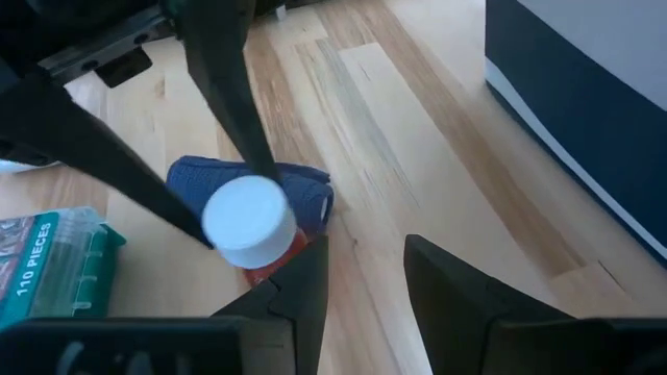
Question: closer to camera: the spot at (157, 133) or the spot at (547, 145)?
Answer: the spot at (547, 145)

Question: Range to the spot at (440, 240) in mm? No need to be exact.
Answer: 220 millimeters

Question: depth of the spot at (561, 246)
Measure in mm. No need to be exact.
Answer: 212 millimeters

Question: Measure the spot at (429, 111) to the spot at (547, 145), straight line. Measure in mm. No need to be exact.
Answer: 93 millimeters

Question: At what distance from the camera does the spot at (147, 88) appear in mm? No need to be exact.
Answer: 337 millimeters

